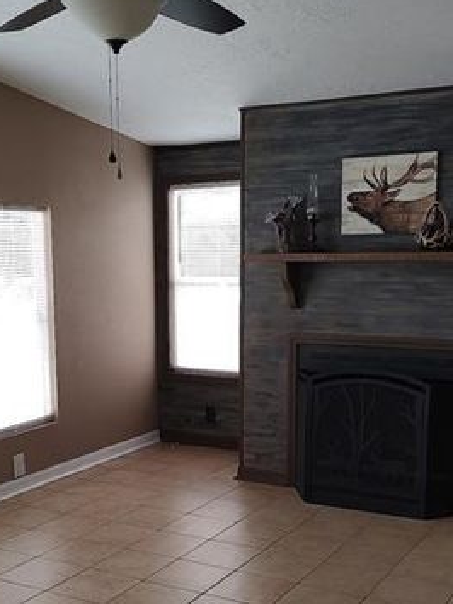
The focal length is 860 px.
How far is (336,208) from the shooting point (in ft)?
17.4

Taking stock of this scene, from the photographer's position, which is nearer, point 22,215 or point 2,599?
point 2,599

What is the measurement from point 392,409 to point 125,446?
229 centimetres

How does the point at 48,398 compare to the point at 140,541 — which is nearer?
the point at 140,541

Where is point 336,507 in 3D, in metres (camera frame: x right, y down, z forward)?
(0.66, 1.24, 5.14)

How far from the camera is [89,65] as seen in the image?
15.9ft

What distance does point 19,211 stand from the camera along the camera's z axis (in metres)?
5.37

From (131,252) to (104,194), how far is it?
0.52m

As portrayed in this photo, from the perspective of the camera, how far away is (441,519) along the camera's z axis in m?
4.87

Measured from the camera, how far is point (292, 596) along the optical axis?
12.5 ft

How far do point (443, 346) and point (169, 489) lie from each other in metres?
1.93

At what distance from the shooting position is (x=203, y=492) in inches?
213

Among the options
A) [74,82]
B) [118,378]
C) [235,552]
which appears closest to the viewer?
[235,552]

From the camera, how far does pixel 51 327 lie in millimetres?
5629

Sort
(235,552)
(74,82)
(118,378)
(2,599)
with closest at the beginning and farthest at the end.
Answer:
(2,599), (235,552), (74,82), (118,378)

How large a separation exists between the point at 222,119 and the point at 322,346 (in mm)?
1655

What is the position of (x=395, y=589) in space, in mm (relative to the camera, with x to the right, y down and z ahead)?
(781, 1322, 3894)

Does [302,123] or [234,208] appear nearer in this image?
[302,123]

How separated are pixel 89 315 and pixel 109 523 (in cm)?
168

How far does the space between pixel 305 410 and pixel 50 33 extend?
258 centimetres

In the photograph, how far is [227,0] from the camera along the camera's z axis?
155 inches

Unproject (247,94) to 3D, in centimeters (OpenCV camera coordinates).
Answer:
(12, -121, 526)

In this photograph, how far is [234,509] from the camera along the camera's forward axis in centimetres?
507
